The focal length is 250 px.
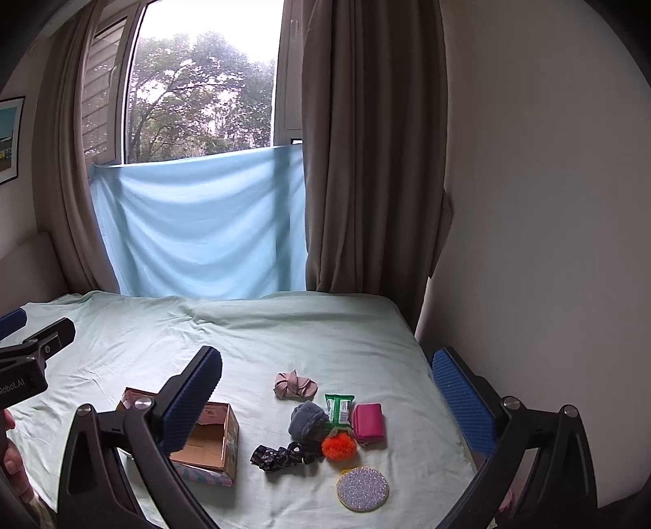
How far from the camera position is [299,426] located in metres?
0.487

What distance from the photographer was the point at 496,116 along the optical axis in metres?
0.493

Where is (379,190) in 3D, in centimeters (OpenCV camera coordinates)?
(20.7, -33.3, 89.8)

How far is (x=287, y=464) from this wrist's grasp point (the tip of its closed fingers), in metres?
0.473

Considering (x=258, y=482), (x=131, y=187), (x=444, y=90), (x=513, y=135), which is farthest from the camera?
(x=131, y=187)

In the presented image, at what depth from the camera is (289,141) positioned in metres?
0.970

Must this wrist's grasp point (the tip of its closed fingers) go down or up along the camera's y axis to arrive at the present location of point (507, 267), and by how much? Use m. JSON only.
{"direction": "up", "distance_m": 0.067}

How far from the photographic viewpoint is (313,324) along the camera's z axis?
87.2 centimetres

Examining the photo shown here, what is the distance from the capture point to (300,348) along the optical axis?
77.9 centimetres

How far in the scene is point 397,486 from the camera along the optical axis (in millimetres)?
381

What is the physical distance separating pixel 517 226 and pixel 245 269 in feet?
3.748

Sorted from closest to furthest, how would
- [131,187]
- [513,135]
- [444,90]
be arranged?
[513,135]
[444,90]
[131,187]

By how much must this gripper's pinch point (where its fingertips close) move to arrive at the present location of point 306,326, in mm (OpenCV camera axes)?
(-66, 133, 731)

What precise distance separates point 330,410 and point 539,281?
1.987 feet

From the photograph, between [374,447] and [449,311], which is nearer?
[374,447]

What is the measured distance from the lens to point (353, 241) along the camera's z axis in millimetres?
968

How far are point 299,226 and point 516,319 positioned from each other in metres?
0.952

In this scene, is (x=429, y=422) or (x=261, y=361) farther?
(x=261, y=361)

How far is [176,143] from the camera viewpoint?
91.7 centimetres

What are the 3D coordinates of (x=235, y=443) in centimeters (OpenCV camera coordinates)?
(-20.6, 38.3, 46.0)

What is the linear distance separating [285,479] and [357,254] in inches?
32.71

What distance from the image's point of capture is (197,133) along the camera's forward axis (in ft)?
3.005

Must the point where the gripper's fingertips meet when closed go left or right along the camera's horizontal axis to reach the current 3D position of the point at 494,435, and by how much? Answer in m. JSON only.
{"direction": "right", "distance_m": 0.056}

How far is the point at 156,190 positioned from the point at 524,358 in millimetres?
1558

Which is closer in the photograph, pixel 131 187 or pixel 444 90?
pixel 444 90

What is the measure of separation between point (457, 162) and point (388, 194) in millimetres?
306

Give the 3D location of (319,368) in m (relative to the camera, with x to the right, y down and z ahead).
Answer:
(-0.016, 0.269, 0.711)
